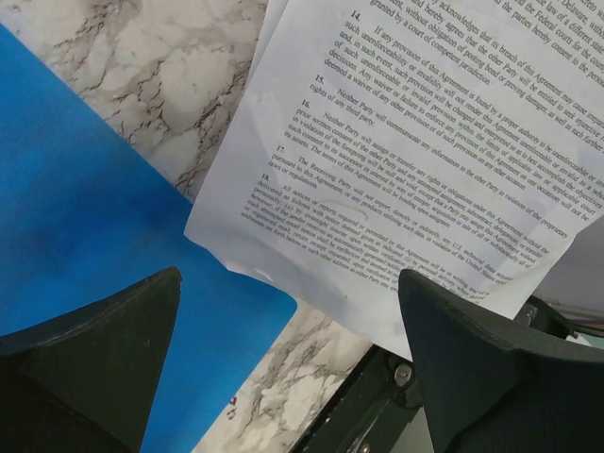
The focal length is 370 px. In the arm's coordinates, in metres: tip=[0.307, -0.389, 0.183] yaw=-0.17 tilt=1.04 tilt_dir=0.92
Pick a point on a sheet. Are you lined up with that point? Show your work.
Sheet: pixel (420, 136)
Spot straight below the gripper: (163, 255)
Offset right in the picture ~ 0.073 m
Offset up in the picture ~ 0.066 m
Picture right, in the arm's axes = (cos(yaw), sin(yaw)) = (cos(-0.17), sin(-0.17)) = (0.986, -0.169)
Picture up, in the arm's axes = (-sin(yaw), cos(yaw)) = (0.169, 0.986)
Move = offset right * picture right + offset up * picture up = 0.073 * (0.986, -0.169) + 0.066 * (0.169, 0.986) = (0.083, 0.053) m
Target = tip + move = (0.307, -0.389) + (0.083, 0.053) = (0.390, -0.336) m
Length of the move = sqrt(0.083**2 + 0.053**2) = 0.098 m
Lined up (within 0.02 m)? 0.098 >= 0.02, so no
